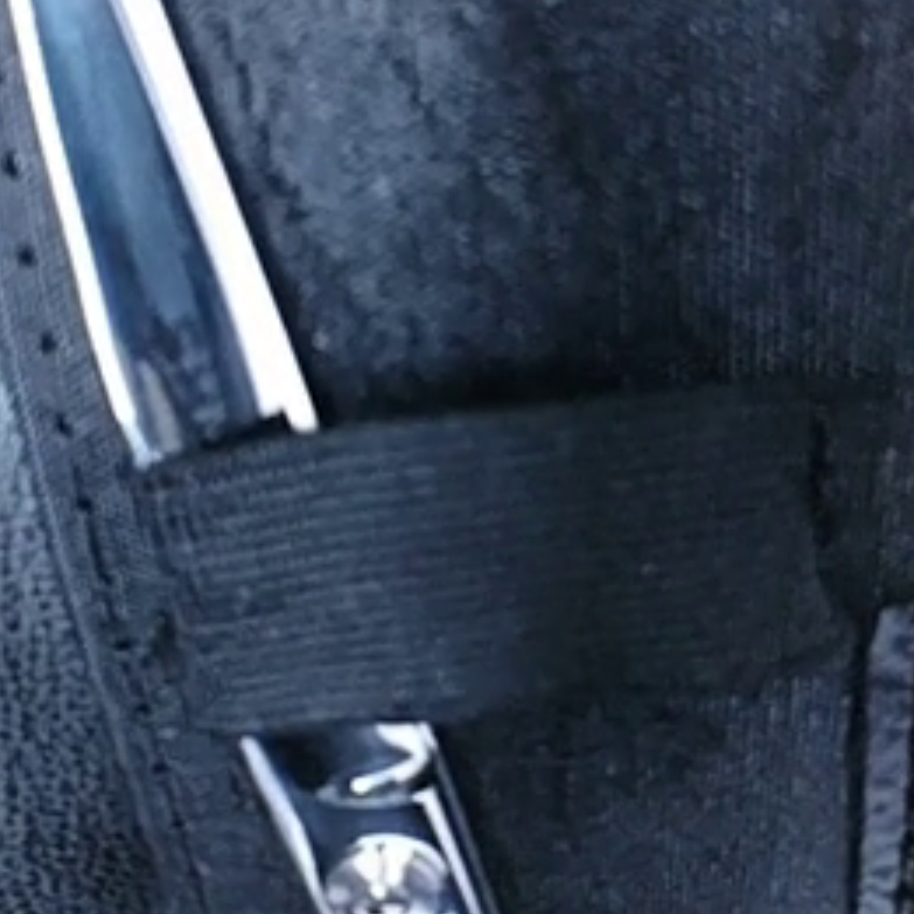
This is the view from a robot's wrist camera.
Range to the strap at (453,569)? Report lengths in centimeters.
6.6 cm
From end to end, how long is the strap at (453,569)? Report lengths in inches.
1.5 in
